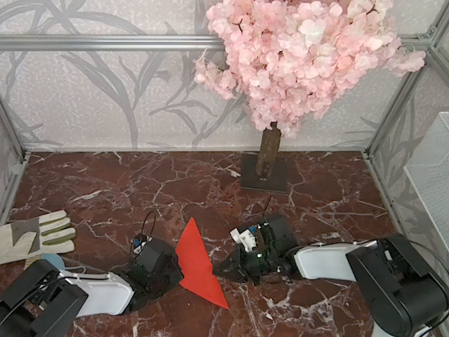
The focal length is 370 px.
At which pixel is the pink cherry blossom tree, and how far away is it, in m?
(298, 39), 0.610 m
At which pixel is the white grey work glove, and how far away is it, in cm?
(52, 233), 101.9 cm
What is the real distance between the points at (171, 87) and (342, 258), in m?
0.702
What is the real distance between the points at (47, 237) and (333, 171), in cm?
88.9
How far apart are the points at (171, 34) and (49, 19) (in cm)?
31.2
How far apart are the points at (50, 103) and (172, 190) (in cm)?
45.7
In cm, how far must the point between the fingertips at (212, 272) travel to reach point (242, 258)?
10.3
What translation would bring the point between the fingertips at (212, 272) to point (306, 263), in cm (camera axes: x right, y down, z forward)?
15.7, -7.1, -22.7
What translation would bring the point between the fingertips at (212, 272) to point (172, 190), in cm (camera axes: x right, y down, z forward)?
-10.6, -20.0, 21.2
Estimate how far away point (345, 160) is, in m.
1.212
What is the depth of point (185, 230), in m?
1.029
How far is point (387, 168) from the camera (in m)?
1.213
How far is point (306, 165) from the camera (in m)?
1.200
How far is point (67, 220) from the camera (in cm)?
104.7
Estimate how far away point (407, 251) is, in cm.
54.0
